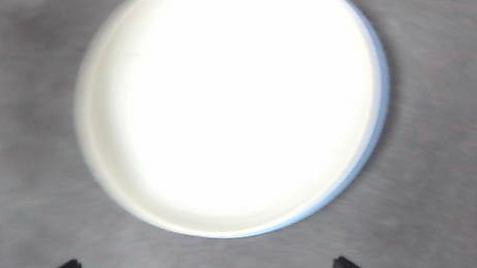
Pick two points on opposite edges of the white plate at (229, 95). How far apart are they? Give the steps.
Real size ≈ 24.2 cm
Edges: (75, 99), (388, 99)
Size in the image = 388 - 75 = 313 px
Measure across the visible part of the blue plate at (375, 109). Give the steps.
Real size ≈ 24.2 cm
Edges: (75, 99), (389, 99)
Size in the image = 389 - 75 = 314 px
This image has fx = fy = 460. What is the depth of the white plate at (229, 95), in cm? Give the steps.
Depth = focal length × real size / size in the image = 460 × 24.2 / 313 = 35.6 cm
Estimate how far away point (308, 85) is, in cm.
33.4
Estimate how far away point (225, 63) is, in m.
0.355
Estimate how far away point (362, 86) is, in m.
0.312
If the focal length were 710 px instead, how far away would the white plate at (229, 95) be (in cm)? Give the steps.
Depth = focal length × real size / size in the image = 710 × 24.2 / 313 = 54.9 cm
